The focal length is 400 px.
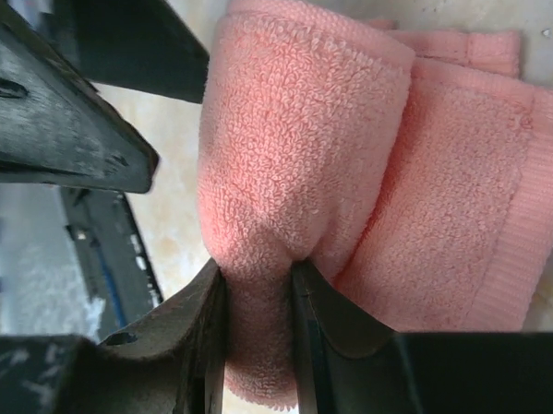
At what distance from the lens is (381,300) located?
129 millimetres

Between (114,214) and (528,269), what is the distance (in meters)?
0.291

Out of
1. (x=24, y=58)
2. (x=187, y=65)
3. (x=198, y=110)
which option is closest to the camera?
(x=24, y=58)

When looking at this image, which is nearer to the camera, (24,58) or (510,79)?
(24,58)

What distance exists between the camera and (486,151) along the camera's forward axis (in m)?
0.111

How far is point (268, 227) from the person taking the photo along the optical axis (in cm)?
11.3

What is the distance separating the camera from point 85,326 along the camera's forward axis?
1.236 feet

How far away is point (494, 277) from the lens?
113mm

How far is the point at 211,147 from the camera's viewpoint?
0.376ft

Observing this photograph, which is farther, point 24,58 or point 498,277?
point 498,277

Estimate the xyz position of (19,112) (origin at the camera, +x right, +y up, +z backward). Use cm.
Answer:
(-6.1, 2.3, -9.5)

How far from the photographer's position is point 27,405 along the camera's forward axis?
0.030m

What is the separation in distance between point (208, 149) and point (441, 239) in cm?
7.4

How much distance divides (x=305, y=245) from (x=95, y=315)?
0.304 meters

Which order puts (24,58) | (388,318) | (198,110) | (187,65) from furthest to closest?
(198,110)
(187,65)
(388,318)
(24,58)

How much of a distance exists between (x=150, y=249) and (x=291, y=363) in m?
0.185

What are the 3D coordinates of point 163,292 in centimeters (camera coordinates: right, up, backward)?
(-7.7, -5.9, -27.3)

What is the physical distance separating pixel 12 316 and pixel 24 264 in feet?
0.456

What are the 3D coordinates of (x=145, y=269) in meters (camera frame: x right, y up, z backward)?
(-0.095, -0.046, -0.289)

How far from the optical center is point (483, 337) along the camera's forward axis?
0.112 ft

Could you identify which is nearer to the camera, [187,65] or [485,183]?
[485,183]

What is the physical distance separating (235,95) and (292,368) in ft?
0.274

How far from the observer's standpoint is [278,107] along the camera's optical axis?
10.4 cm
